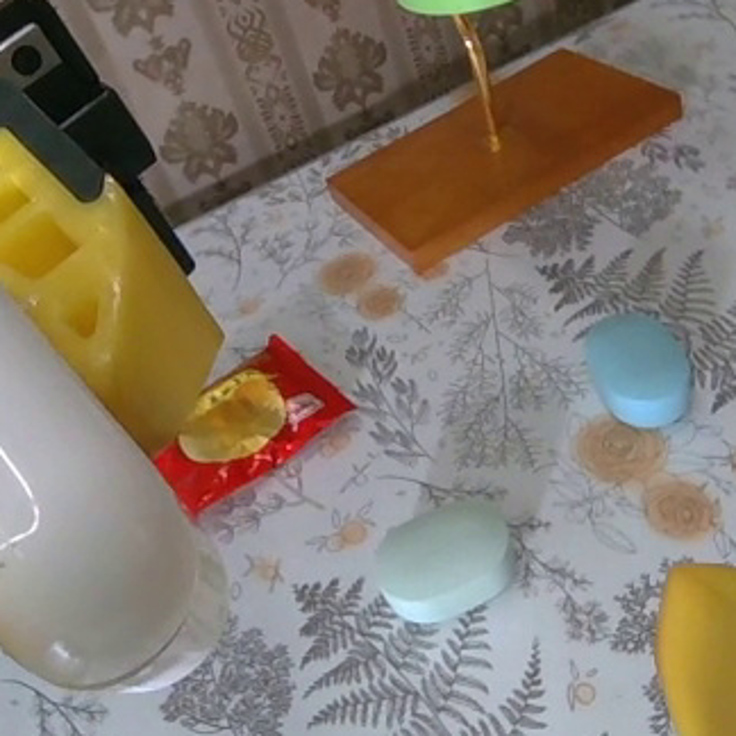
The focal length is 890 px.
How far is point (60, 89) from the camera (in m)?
0.181
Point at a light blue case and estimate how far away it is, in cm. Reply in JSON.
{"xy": [639, 369], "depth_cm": 40.4}
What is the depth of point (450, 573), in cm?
35.8
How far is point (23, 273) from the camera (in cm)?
12.8
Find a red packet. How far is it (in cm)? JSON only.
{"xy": [251, 423], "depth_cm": 46.9}
